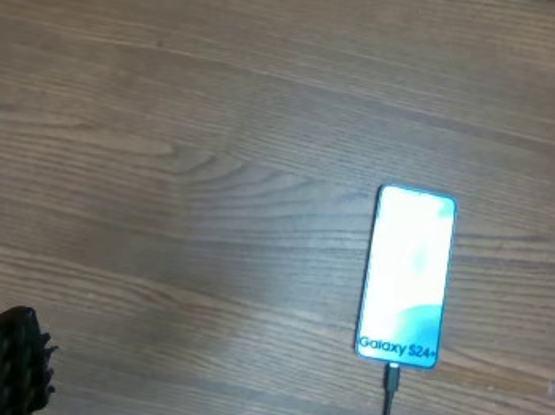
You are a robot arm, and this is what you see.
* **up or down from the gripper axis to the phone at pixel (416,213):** down
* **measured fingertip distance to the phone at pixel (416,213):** 16.1 inches
